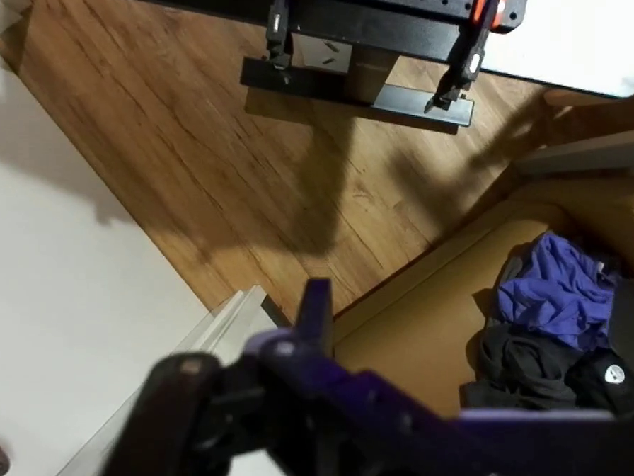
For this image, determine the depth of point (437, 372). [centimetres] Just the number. 96.6
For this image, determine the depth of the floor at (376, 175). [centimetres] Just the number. 136.7
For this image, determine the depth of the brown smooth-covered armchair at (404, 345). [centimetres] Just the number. 98.1
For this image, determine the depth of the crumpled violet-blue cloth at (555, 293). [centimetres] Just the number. 83.6
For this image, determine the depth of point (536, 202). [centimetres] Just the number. 104.1
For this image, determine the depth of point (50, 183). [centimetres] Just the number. 114.2
